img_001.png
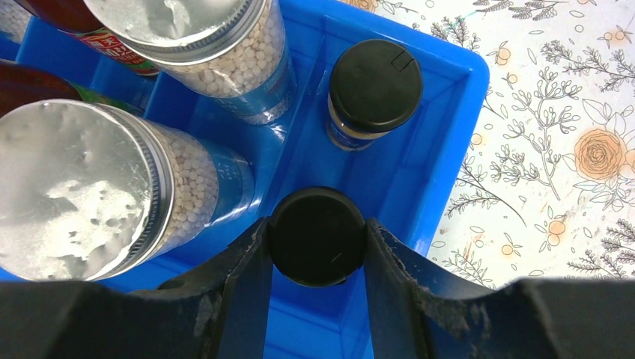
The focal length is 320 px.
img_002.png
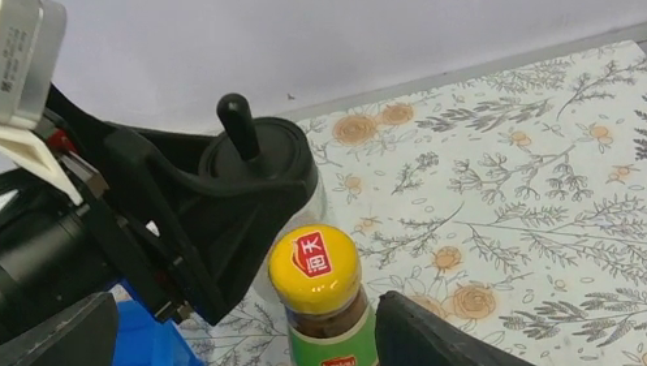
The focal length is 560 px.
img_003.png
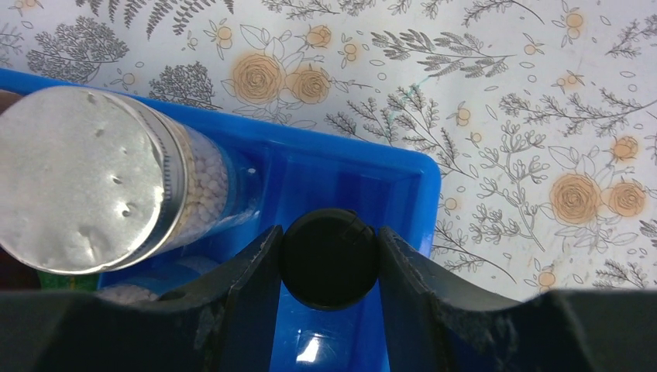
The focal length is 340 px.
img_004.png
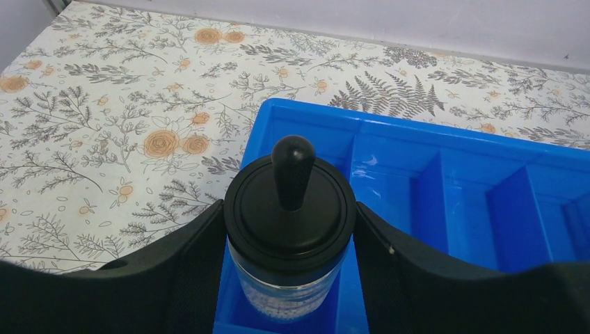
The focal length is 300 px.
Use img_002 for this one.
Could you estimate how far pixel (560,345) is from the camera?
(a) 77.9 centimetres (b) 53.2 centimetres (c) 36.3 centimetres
(c)
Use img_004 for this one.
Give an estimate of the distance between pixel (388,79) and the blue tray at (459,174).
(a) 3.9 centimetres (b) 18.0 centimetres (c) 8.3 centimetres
(b)
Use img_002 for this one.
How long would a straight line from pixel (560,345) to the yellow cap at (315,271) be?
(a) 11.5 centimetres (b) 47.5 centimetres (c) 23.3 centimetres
(c)
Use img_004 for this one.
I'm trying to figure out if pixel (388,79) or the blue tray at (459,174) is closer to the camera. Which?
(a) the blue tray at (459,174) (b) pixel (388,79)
(a)
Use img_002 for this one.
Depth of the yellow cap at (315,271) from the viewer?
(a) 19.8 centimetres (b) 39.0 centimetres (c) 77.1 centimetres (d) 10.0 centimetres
(a)
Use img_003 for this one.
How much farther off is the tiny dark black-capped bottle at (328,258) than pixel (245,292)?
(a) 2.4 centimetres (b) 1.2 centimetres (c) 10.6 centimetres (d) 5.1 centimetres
(d)
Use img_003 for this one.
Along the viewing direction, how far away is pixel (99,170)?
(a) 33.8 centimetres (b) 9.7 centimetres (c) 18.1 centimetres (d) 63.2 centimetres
(b)
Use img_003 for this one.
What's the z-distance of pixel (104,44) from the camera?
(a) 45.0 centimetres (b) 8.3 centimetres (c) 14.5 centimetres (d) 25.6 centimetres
(d)
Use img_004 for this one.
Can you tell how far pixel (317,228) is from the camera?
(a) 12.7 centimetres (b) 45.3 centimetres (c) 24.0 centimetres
(a)
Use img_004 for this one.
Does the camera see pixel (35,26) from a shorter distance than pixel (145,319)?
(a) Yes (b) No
(b)
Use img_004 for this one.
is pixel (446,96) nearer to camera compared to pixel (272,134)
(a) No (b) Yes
(a)
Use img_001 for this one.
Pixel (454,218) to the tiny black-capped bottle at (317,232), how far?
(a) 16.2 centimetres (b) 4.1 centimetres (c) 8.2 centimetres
(a)
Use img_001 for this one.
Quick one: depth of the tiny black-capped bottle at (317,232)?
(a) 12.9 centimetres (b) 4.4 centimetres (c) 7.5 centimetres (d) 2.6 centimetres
(a)
